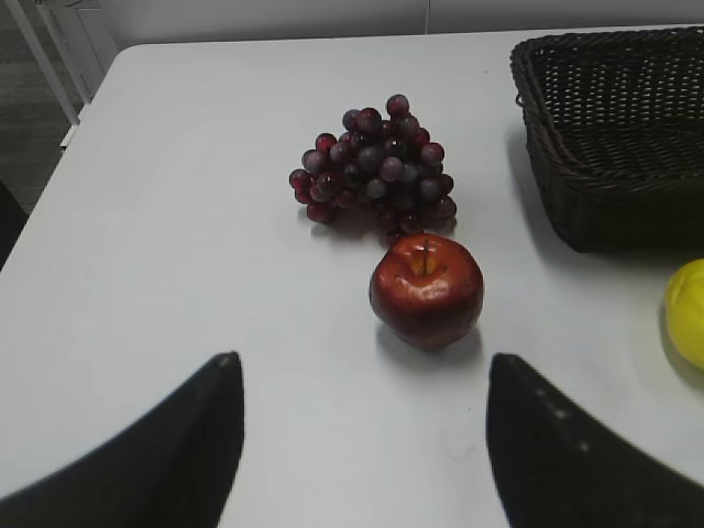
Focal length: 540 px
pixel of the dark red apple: (x=426, y=290)
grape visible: True.
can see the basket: True.
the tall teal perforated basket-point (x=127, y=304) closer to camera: Not found.
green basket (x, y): Green basket not visible.
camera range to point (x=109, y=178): 0.521 m.
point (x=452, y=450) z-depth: 0.343 m.
